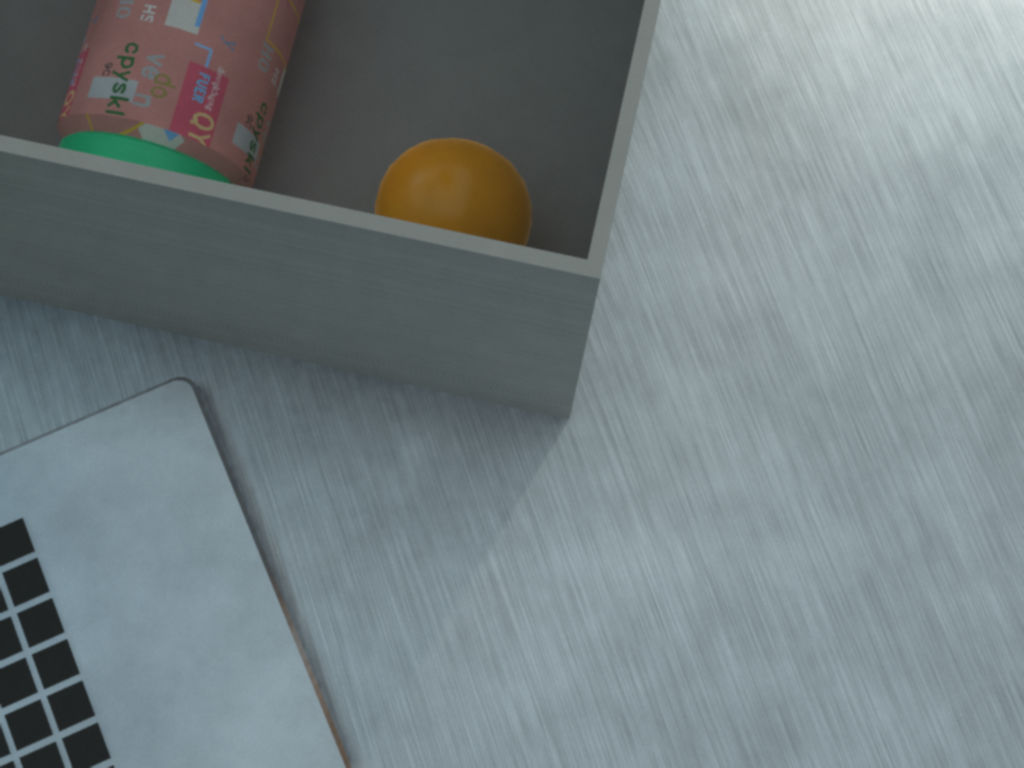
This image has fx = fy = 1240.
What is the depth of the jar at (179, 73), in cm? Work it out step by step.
Physical span ≈ 8.3 cm
Endpoints: (80, 52), (278, 94)
Span in the image = √((278 - 80)² + (94 - 52)²) = 202 px
Depth = focal length × physical span / span in the image = 1240 × 8.3 / 202 = 51.0 cm
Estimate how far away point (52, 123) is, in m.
0.59
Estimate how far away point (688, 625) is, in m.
0.54
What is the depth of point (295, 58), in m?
0.60
